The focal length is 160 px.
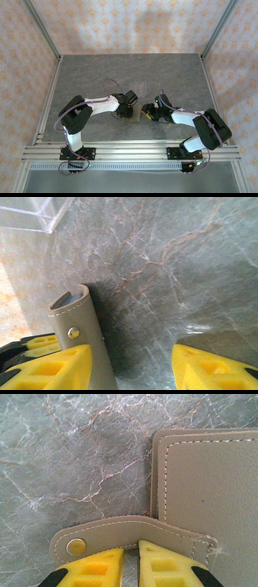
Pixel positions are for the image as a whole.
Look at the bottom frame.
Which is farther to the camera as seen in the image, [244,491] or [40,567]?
[40,567]

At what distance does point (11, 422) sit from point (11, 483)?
26mm

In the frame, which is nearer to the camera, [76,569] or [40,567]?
[76,569]

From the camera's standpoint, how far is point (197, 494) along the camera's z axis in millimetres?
73

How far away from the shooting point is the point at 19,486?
0.07m

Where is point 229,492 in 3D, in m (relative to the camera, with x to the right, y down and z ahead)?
(0.045, 0.001, 0.069)

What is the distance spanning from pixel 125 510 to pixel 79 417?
5.0cm

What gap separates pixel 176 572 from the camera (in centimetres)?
6.0

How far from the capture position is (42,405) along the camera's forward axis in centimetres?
6.6

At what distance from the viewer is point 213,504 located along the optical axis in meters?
0.07

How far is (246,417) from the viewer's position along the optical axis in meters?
0.08

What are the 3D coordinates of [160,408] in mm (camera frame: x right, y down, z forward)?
(16, -38, 73)

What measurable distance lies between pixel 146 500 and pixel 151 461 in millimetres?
21

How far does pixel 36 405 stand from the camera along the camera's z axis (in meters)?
0.07

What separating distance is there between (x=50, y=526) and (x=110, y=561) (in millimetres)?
36

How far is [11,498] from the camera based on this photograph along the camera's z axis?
0.245 feet

